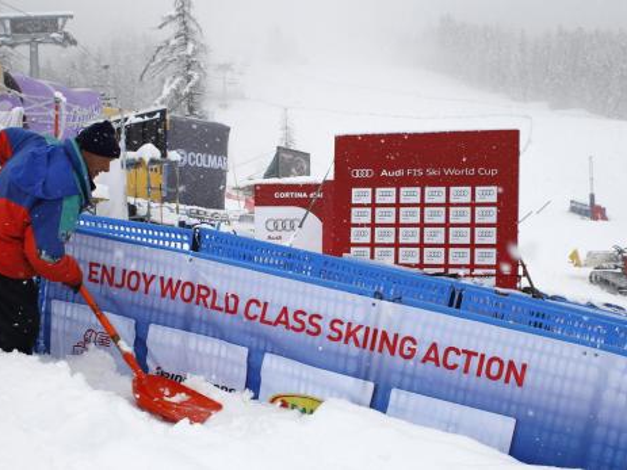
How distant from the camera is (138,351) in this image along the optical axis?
161 inches

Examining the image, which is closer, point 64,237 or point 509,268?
point 64,237

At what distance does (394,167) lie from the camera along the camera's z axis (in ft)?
22.0

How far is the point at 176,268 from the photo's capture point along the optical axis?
159 inches

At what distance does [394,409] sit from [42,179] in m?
2.60

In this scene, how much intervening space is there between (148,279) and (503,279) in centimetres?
413

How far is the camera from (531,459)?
3.38 m

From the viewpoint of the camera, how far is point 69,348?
4.19 meters

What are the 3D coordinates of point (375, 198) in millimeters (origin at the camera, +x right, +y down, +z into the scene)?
(759, -444, 6768)

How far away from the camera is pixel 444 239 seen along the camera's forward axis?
652cm

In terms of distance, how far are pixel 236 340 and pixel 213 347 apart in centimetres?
18

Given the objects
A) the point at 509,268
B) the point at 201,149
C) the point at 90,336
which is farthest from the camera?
the point at 201,149

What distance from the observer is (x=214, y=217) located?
22.1 metres

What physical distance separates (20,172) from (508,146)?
16.4 feet

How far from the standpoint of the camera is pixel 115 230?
4.43 meters

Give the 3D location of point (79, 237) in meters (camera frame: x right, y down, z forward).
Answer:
(-1.75, 0.02, 4.24)

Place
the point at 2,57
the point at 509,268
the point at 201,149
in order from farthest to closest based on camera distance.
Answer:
the point at 2,57 > the point at 201,149 > the point at 509,268

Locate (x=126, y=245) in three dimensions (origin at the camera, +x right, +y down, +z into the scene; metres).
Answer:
(-1.37, 0.08, 4.15)

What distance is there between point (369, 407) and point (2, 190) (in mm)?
2649

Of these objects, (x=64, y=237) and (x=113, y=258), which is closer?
(x=64, y=237)

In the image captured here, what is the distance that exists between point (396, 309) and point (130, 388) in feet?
5.97

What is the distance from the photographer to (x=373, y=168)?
6788 mm

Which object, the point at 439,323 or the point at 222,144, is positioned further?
the point at 222,144
